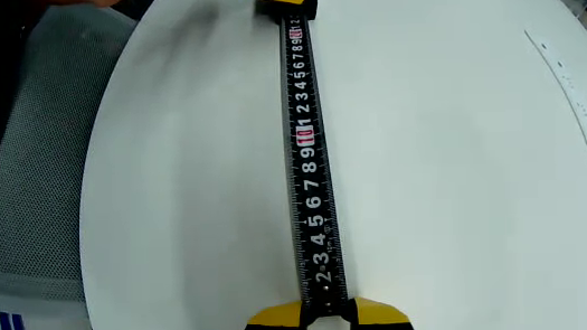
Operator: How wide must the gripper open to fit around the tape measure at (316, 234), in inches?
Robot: ~0.9 in
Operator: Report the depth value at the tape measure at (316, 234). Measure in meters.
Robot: ~0.118 m
